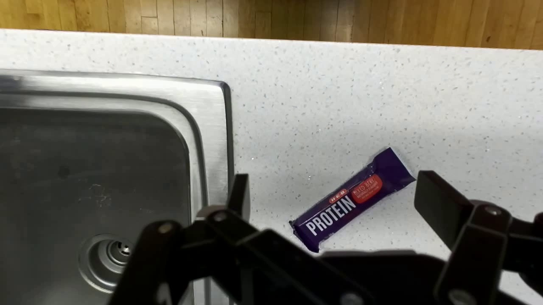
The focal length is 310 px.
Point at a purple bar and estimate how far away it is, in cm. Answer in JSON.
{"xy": [383, 177], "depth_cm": 32.6}
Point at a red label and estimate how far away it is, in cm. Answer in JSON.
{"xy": [368, 187], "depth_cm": 32.6}
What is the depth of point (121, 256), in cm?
57.1
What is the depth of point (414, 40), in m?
1.106
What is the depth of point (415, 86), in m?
0.316
